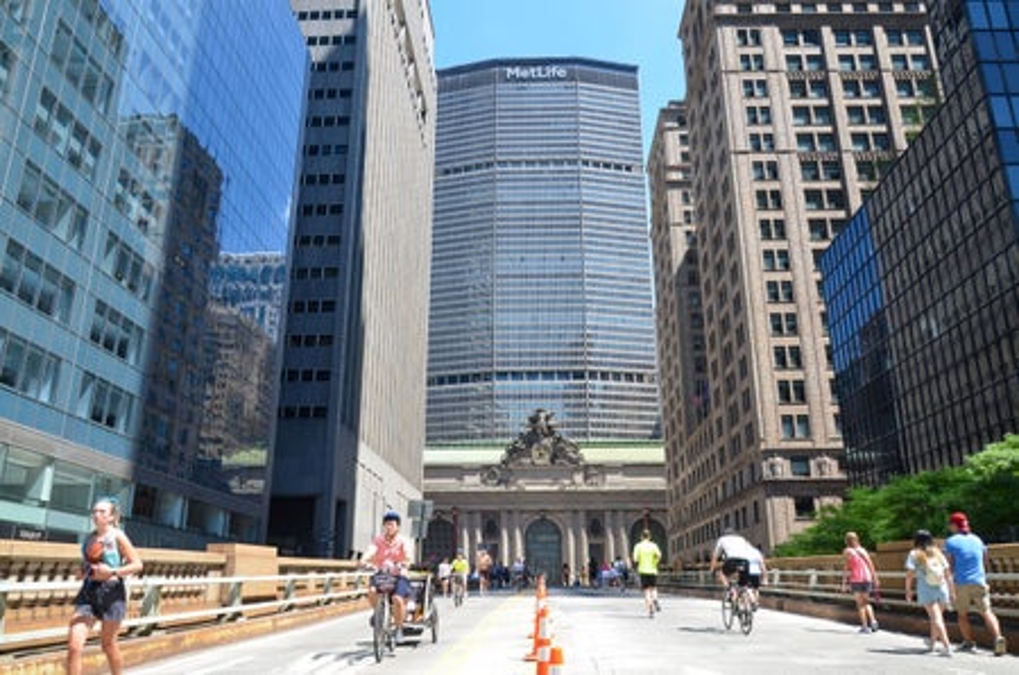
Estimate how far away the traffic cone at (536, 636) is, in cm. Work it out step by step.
Endpoints: (545, 603), (531, 662)
Actual size ≈ 42.5 cm
Size in the image = √((545 − 531)² + (662 − 603)²) = 61 px
Focal length ≈ 780 px
Depth = focal length × actual size ÷ size in the image = 780 × 42.5 ÷ 61 = 543.4 cm
